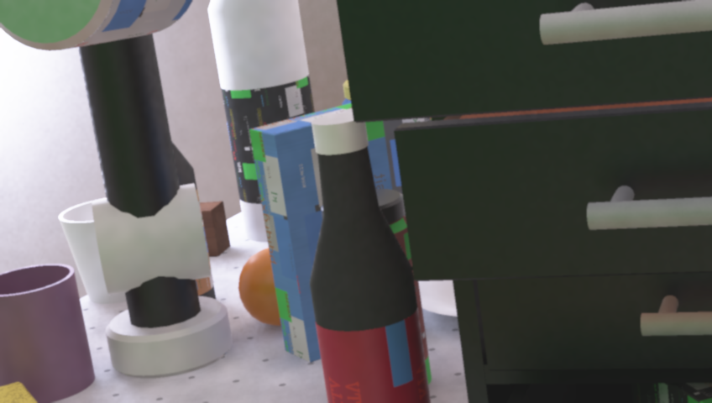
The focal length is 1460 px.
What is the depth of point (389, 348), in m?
0.82
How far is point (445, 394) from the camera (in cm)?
101.2
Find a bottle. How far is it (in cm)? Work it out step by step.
Location: (362, 280)
Edges: (312, 268), (404, 255)
Size in pixels = sqrt((404 - 312)**2 + (268 - 255)**2) = 93 px
Physical size ~ 5.3 cm
Depth = focal length * physical size / size in pixels = 1460 * 5.3 / 93 = 83.2 cm
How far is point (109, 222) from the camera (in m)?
1.11
